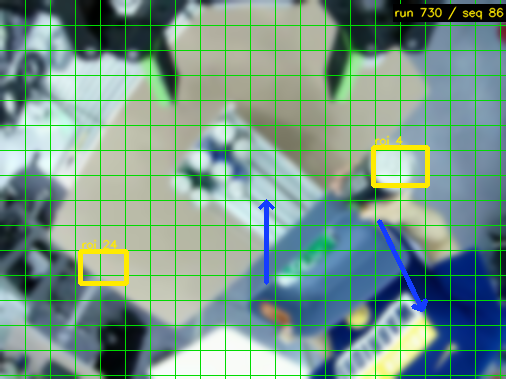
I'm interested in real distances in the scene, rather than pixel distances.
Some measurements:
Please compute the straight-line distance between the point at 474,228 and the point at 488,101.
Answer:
109 cm
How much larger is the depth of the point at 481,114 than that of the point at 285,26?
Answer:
93 cm
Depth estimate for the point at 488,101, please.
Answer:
151 cm
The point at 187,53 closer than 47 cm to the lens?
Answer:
no
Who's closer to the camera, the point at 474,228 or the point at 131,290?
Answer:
the point at 131,290
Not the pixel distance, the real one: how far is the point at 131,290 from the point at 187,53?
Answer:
78 cm
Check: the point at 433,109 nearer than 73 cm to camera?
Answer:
no
